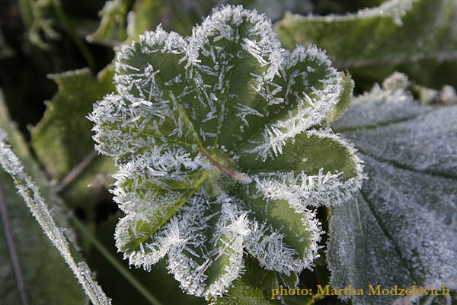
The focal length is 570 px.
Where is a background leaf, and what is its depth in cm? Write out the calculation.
Pixel: (75, 136)
Endpoints: (73, 71), (87, 216)
Size in the image = √((87 − 73)² + (216 − 71)²) = 146 px
Real size ≈ 3.3 cm
Distance from the camera = focal length × real size / size in the image = 570 × 3.3 / 146 = 12.9 cm
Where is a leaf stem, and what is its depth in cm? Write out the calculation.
Pixel: (227, 170)
Endpoints: (199, 151), (248, 182)
Size in the image = √((248 − 199)² + (182 − 151)²) = 58 px
Real size ≈ 1.0 cm
Distance from the camera = focal length × real size / size in the image = 570 × 1.0 / 58 = 9.8 cm
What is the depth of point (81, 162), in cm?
13.4
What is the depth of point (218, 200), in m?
0.101
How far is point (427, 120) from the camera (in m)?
0.118
